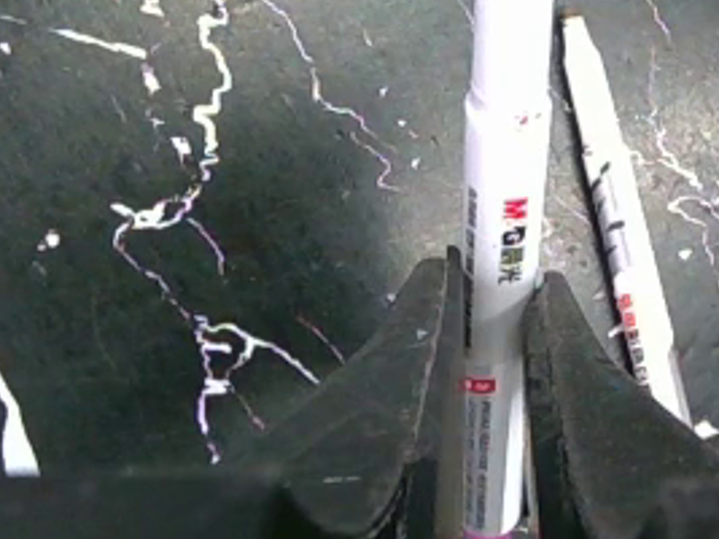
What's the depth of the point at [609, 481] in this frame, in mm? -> 77 millimetres
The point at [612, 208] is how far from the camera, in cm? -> 22.3 centimetres
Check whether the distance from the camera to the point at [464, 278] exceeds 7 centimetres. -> Yes
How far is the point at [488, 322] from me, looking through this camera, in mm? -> 138 millimetres
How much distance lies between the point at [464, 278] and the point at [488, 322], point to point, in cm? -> 0.6 centimetres
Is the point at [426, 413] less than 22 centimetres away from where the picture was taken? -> Yes
